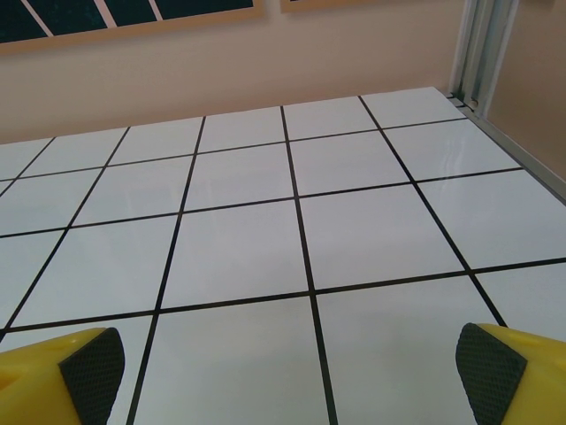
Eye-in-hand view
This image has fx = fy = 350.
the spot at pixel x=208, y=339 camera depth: 20.5cm
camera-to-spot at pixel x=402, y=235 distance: 25.3cm
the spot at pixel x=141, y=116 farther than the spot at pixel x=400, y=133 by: 9.7cm
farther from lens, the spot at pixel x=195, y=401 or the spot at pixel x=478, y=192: the spot at pixel x=478, y=192
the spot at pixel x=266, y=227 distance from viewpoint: 27.5cm
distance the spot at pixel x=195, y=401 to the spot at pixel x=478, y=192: 25.4cm
